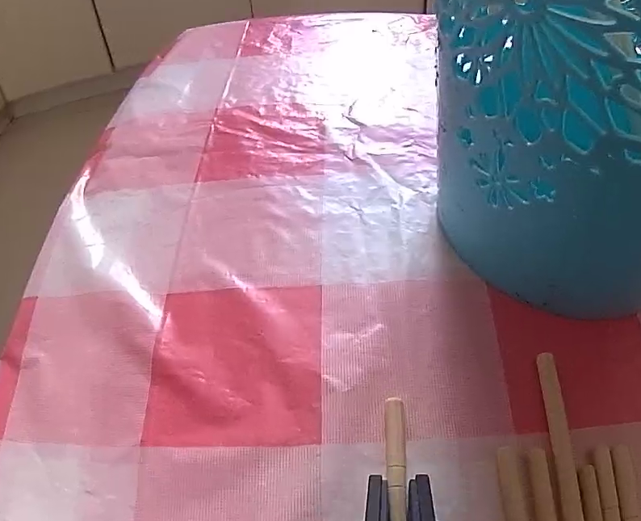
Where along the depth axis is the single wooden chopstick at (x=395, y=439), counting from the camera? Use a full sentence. The single wooden chopstick at (x=395, y=439) has a depth from the camera of 12.7 cm.
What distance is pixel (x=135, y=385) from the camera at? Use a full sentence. Seen from the camera, pixel (x=135, y=385) lies at a depth of 14.7 cm.
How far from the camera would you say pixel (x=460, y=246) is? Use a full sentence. From the look of it, pixel (x=460, y=246) is 16.7 cm from the camera.
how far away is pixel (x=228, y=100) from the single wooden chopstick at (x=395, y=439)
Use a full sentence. The actual distance between the single wooden chopstick at (x=395, y=439) and pixel (x=228, y=100) is close to 19.1 cm.
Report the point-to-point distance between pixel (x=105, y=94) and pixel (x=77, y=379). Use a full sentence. The direct distance between pixel (x=105, y=94) and pixel (x=77, y=379) works out to 125.3 cm.
